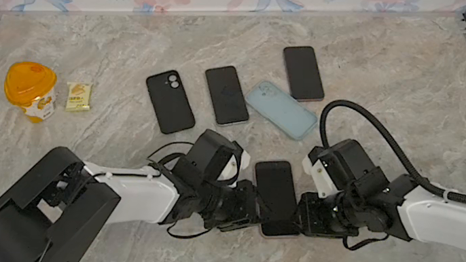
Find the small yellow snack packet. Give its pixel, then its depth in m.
(79, 94), 1.069 m
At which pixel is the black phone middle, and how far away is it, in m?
(228, 100), 1.091 m
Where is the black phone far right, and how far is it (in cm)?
(305, 83), 109.7 cm
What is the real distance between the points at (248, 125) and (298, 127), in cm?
10.2
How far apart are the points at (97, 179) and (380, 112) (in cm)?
71.5
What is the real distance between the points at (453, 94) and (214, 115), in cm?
51.9
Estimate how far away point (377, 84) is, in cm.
110.9
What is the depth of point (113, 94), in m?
1.091
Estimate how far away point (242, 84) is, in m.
1.102
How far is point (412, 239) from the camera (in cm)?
64.4
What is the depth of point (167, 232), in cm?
79.5
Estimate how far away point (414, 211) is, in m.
0.623
